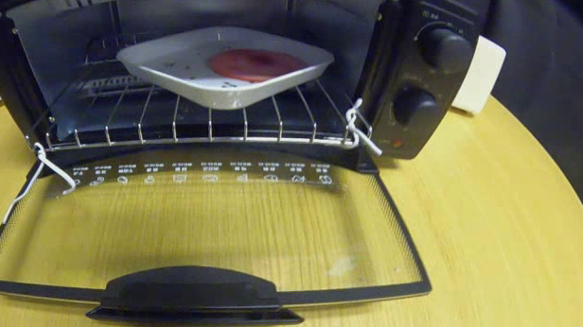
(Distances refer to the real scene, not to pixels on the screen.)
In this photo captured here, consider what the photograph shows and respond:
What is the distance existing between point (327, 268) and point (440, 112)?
0.169 metres

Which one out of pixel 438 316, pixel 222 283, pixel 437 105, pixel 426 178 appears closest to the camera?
pixel 222 283

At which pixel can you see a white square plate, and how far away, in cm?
[188, 71], 21.5 cm

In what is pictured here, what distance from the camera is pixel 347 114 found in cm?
22.1

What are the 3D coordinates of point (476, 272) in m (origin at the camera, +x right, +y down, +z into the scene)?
(0.166, 0.090, 0.217)

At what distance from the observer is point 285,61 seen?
9.87 inches

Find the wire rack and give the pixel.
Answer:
(132, 123)

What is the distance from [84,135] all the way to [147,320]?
0.157 meters

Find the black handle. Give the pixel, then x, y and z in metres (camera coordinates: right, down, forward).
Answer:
[193,294], at (-0.044, 0.070, 0.127)

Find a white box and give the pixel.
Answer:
[482,76]

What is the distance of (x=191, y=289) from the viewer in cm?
12.9

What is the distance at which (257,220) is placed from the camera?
215mm

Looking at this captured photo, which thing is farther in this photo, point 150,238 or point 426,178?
point 426,178

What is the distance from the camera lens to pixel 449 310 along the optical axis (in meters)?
0.186

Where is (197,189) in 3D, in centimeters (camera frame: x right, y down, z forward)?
(-7.1, 2.1, 22.6)

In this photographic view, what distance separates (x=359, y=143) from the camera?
21.8 cm

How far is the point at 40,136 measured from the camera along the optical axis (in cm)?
17.9

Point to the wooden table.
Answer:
[501, 260]

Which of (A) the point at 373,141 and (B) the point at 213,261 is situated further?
(A) the point at 373,141

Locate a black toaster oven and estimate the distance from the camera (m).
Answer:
(434, 85), 0.213 m

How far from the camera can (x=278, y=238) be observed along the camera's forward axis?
20.6cm

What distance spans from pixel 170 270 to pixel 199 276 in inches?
0.60

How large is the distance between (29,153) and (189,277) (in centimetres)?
25.1
